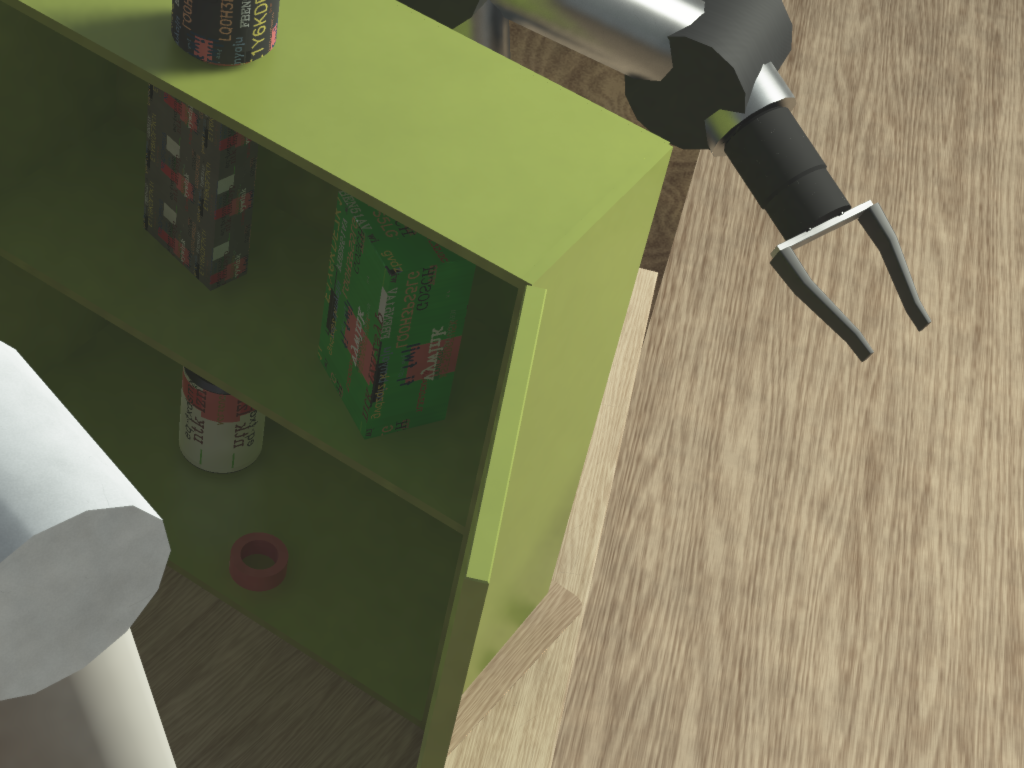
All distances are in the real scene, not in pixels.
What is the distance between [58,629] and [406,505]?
3.133 ft

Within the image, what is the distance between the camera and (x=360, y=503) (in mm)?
1738

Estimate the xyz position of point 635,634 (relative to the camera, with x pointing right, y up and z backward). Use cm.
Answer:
(17.3, -35.1, -275.0)

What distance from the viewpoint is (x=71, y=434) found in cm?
79.2

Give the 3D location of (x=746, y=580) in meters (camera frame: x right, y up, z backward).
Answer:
(0.341, -0.286, -2.852)

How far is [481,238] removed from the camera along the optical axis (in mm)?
1260

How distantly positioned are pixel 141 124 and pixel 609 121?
0.479 meters

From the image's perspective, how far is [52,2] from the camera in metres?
1.360

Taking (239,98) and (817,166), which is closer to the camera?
(239,98)

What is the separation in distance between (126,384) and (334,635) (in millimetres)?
332

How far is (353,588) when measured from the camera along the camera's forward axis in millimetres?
1671

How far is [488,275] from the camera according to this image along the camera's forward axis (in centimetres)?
152.9

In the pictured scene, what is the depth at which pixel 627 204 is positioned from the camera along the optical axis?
1331 mm

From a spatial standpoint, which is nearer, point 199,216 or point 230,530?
point 199,216

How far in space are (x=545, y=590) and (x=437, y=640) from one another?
4.40 inches

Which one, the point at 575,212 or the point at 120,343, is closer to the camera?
the point at 575,212

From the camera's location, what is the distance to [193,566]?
1.660 meters

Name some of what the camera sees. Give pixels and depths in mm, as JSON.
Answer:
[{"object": "box", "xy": [391, 320], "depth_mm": 1372}]
